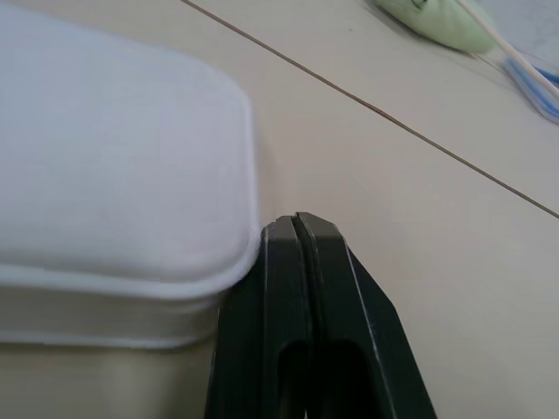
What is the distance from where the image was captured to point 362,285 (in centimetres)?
6.6

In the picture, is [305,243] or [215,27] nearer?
[305,243]

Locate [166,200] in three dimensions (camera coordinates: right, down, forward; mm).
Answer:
(-23, -2, 71)

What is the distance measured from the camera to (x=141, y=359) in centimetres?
7.4

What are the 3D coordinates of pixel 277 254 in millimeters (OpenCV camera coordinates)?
(0, 9, 68)

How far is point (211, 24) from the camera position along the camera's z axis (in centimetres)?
18.1

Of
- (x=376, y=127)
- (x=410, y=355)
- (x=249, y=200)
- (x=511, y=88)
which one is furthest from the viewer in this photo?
(x=511, y=88)

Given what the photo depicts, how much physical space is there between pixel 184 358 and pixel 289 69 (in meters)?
0.15

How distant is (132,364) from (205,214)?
35 mm

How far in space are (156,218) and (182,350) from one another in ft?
0.10

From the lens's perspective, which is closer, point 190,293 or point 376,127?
point 190,293

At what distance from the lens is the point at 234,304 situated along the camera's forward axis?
0.06 meters

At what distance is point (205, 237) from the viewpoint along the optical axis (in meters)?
0.07

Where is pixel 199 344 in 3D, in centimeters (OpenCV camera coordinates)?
(-1.7, 3.0, 7.7)

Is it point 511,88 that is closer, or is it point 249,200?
point 249,200

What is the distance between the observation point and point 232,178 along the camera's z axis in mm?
83

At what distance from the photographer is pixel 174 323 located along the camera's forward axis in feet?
0.23

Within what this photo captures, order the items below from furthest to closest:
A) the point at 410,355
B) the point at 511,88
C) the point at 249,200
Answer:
the point at 511,88 → the point at 249,200 → the point at 410,355

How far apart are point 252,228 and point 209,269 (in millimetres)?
16

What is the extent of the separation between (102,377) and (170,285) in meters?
0.03

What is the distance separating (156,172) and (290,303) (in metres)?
0.04

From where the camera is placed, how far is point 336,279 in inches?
2.54

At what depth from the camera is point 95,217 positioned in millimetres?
64
